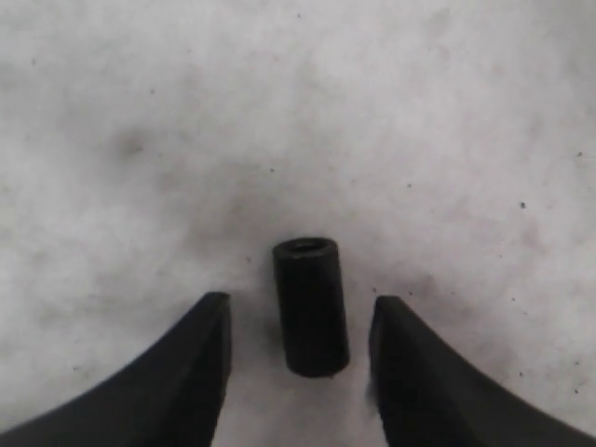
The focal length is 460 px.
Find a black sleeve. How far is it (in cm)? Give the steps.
Pixel: (309, 305)
Opposite edges: (303, 237), (318, 377)
Size in the image = √((318 − 303)² + (377 − 237)²) = 141 px
Physical size ≈ 3.5 cm
Depth = focal length × physical size / size in the image = 460 × 3.5 / 141 = 11.4 cm
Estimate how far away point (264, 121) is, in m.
0.120
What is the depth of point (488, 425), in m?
0.065
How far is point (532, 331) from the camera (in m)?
0.155
